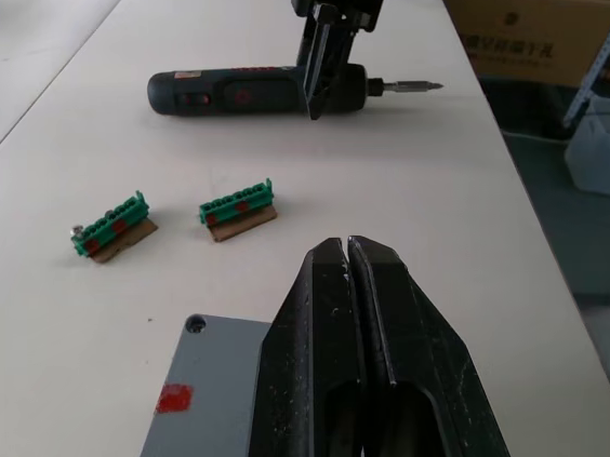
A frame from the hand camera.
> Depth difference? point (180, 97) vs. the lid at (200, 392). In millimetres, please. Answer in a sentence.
How much farther point (180, 97) is than the lid at (200, 392) from the camera: 179 millimetres.
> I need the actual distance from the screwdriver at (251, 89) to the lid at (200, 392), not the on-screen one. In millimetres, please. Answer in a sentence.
The estimated distance from the lid at (200, 392) to the screwdriver at (251, 89) is 243 millimetres.
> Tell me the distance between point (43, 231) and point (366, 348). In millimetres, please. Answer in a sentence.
The distance from point (43, 231) to point (366, 348) is 266 millimetres.
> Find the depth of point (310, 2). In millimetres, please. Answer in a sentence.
The camera sees point (310, 2) at a depth of 281 millimetres.
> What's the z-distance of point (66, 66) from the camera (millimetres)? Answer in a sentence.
The camera sees point (66, 66) at a depth of 397 millimetres.
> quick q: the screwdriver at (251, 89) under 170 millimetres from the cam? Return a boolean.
false
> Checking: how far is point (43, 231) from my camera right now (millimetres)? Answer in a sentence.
Point (43, 231) lies at roughly 266 millimetres from the camera.
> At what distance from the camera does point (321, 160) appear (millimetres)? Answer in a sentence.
Measured from the camera, point (321, 160) is 314 millimetres away.
